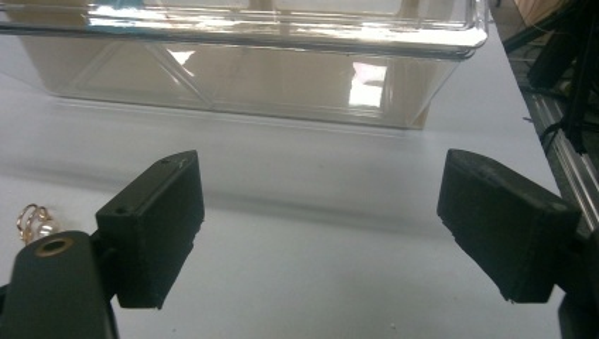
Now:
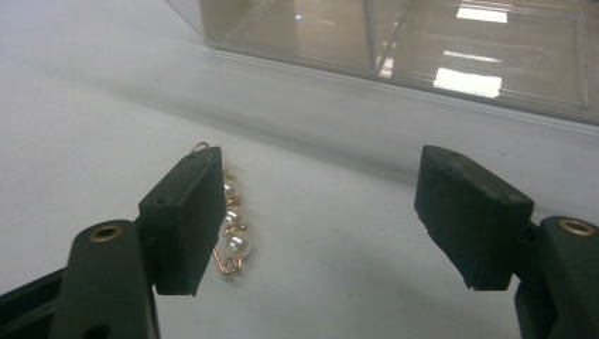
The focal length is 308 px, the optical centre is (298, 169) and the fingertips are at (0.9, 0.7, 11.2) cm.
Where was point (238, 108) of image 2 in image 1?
[79, 159]
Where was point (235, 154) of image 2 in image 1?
[72, 209]
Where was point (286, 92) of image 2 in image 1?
[129, 135]
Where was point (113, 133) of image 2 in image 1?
out of view
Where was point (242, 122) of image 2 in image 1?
[82, 173]
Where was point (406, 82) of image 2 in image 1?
[242, 110]
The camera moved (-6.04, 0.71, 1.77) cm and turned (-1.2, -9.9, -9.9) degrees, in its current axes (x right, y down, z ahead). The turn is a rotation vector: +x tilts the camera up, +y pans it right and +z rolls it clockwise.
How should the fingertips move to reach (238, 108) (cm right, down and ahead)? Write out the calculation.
Match in image 1: (79, 159)
Lens distortion: small
Without the rotation = (79, 159) rotated by (1.2, 9.9, 9.9) degrees = (155, 124)
Disparity in x = 155 − 238 = -83 px
Pixels from centre = 155 − 298 = -143 px
Depth = (focal length × move right − pixels from centre × move ahead) / disparity = (308 × (-6.04) − (-143) × 1.77) / (-83) = (-1860.32 − (-253.11)) / (-83) = -1607.21 / (-83) = 19.4 cm
Right of the camera = (x − centre x) × depth / focal length = (238 − 298) × 19.4 / 308 = -3.8 cm
Down from the camera = (y − centre y) × depth / focal length = (108 − 169) × 19.4 / 308 = -3.8 cm
From the fingertips = (right, down, depth) − fingertips = (-3.8, -3.8, 19.4) − (0.9, 0.7, 11.2) = (-4.7, -4.5, 8.2) cm
Between the fingers? no
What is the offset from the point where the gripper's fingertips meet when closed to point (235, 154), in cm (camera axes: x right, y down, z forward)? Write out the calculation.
Match in image 1: (72, 209)
Lens distortion: small
Without the rotation = (72, 209) rotated by (1.2, 9.9, 9.9) degrees = (143, 168)
Disparity in x = 143 − 235 = -92 px
Pixels from centre = 143 − 298 = -155 px
Depth = (focal length × move right − pixels from centre × move ahead) / disparity = (308 × (-6.04) − (-155) × 1.77) / (-92) = (-1860.32 − (-274.35)) / (-92) = -1585.97 / (-92) = 17.2 cm
Right of the camera = (x − centre x) × depth / focal length = (235 − 298) × 17.2 / 308 = -3.5 cm
Down from the camera = (y − centre y) × depth / focal length = (154 − 169) × 17.2 / 308 = -0.8 cm
From the fingertips = (right, down, depth) − fingertips = (-3.5, -0.8, 17.2) − (0.9, 0.7, 11.2) = (-4.4, -1.5, 6.0) cm
Between the fingers? no
